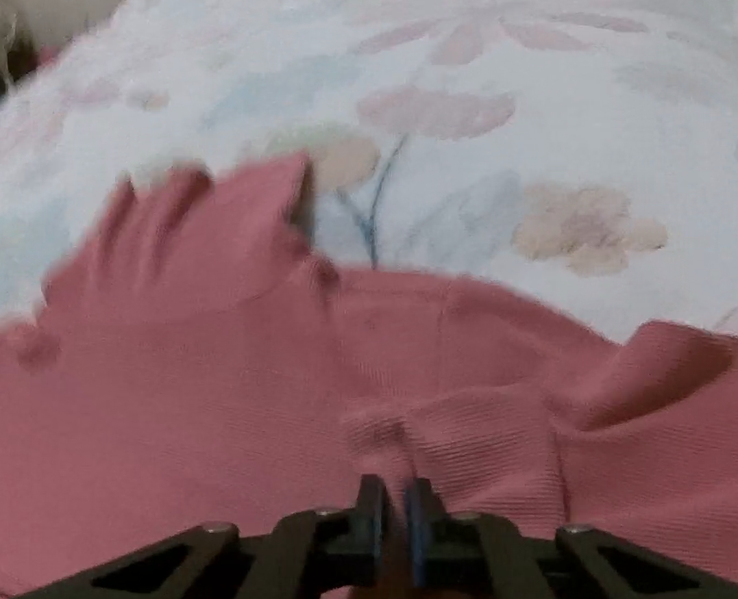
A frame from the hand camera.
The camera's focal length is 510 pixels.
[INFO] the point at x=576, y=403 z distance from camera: 16 cm
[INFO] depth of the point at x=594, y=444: 15 cm
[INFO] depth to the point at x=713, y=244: 20 cm
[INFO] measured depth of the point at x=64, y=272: 27 cm
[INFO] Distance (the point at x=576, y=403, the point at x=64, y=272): 28 cm
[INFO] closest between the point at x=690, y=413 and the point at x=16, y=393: the point at x=690, y=413
